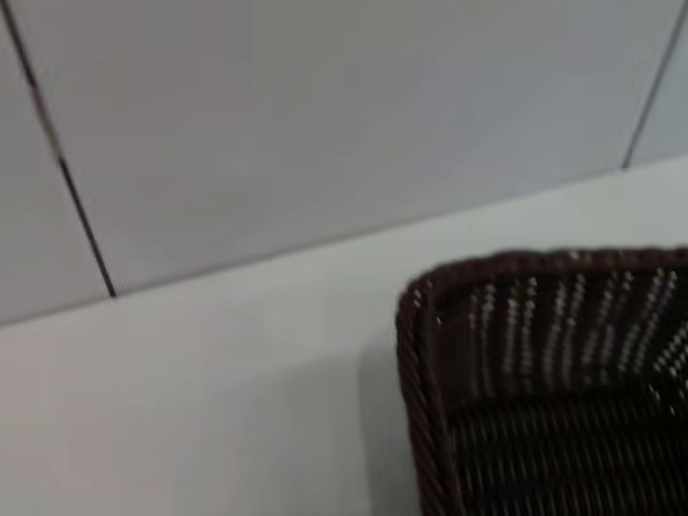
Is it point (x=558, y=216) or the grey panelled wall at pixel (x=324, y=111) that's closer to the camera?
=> The grey panelled wall at pixel (x=324, y=111)
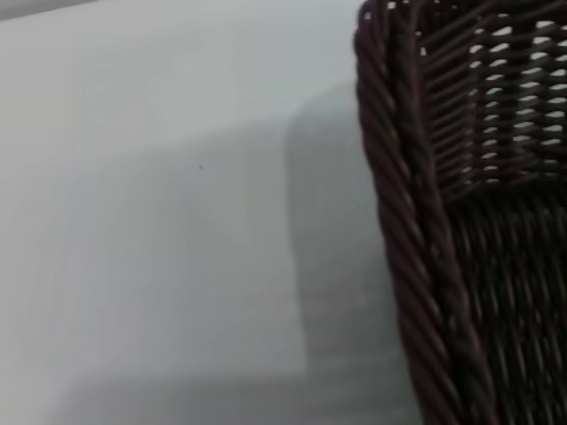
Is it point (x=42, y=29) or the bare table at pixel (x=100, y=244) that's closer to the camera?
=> The bare table at pixel (x=100, y=244)
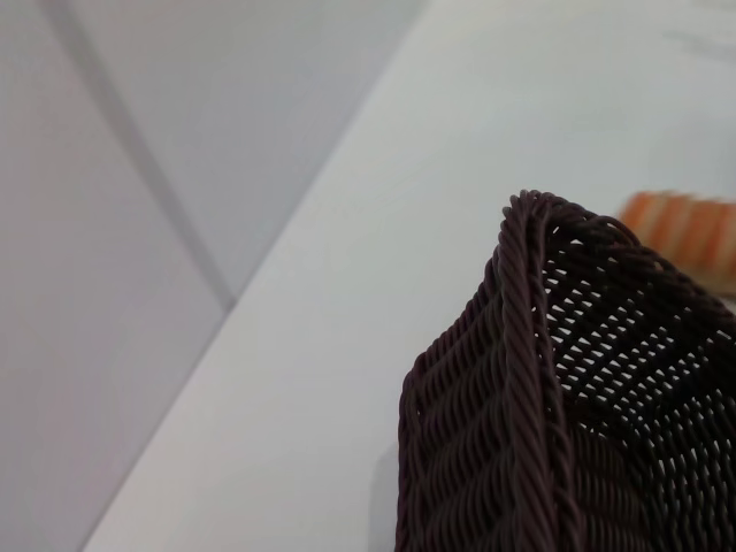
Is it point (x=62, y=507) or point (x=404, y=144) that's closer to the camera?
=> Point (x=62, y=507)
